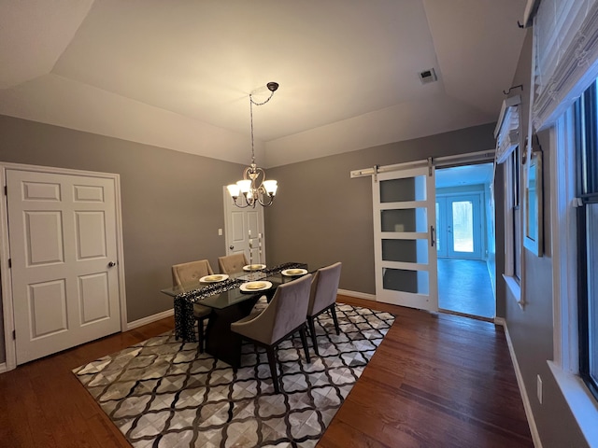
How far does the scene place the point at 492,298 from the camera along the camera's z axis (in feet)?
12.4

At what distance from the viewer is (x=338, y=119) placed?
11.4 feet

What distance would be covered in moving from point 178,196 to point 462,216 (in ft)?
26.0

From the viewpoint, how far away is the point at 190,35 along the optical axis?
5.83ft

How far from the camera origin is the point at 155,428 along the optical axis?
1562mm

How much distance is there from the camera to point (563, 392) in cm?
97

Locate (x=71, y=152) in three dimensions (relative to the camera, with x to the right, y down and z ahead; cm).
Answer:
(-256, -81, 263)

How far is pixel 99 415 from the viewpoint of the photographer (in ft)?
5.53

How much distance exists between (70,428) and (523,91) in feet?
13.0

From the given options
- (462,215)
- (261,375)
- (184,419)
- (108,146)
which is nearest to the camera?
(184,419)

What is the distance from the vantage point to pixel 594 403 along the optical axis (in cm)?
90

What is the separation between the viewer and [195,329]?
2.98 metres

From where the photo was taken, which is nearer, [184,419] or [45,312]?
[184,419]

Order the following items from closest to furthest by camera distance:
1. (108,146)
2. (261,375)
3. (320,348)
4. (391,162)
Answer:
(261,375), (320,348), (108,146), (391,162)

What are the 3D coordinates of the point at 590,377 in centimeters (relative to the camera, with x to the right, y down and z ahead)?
(123, 65, 99)

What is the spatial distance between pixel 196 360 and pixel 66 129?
2.89m

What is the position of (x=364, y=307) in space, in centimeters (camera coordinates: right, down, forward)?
(99, 125, 349)

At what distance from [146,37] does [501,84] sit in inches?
122

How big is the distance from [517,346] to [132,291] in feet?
13.9

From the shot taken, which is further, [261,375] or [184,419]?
[261,375]

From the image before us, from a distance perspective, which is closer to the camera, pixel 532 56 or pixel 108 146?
pixel 532 56

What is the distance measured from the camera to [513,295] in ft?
6.82

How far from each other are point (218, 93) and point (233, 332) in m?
2.52
